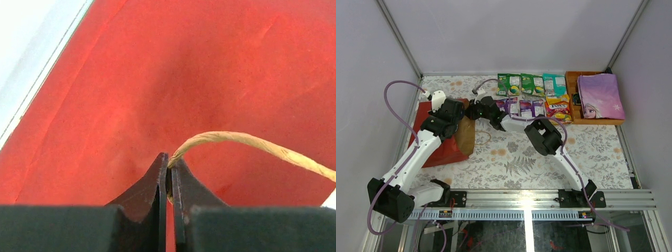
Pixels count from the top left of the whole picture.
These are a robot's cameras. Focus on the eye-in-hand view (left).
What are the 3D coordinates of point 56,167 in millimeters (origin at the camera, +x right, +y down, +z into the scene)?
(-106, 39, 253)

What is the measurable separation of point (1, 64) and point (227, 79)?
13.08 inches

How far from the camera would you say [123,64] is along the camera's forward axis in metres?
0.251

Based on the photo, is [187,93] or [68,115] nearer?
[187,93]

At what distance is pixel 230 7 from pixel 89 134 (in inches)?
6.62

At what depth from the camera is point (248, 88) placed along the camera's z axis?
215 mm

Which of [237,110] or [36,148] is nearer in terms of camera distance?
[237,110]

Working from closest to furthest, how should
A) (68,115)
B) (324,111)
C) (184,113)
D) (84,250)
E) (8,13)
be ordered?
(84,250) < (324,111) < (184,113) < (68,115) < (8,13)

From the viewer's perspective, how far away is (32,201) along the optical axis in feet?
0.837

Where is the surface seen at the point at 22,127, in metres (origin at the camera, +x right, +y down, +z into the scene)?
(-0.148, 0.001, 0.273)

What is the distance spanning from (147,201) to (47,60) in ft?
1.435

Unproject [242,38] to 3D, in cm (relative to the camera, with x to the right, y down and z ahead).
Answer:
(6.2, -7.3, 22.1)

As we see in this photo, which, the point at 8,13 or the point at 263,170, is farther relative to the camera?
the point at 8,13

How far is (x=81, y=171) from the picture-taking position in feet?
0.805

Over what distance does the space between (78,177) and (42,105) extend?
84mm

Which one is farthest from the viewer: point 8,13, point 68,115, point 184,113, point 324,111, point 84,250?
point 8,13

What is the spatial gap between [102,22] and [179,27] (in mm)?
81

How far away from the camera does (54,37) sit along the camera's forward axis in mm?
438

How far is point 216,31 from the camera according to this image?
0.229 m

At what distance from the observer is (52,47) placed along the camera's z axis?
1.464 feet

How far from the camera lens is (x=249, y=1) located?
221mm

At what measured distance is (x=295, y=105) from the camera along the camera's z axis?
0.656 ft

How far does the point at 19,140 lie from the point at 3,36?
0.177 m
